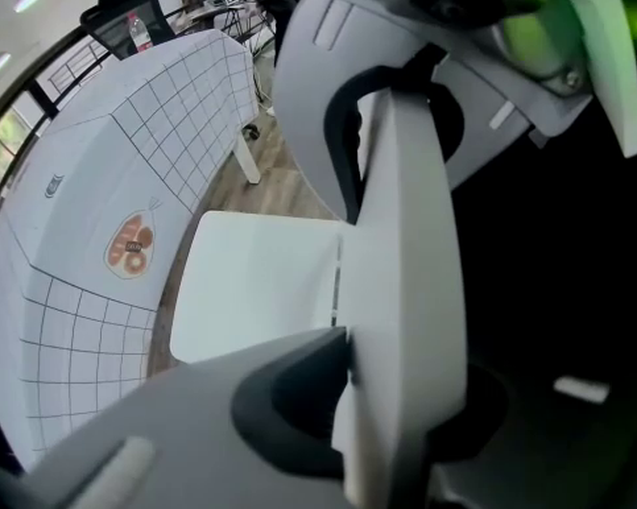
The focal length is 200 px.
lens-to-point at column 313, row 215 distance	0.975 m
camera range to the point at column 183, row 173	0.502 m
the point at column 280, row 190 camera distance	1.024 m
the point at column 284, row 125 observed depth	0.085 m
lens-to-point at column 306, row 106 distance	0.073 m
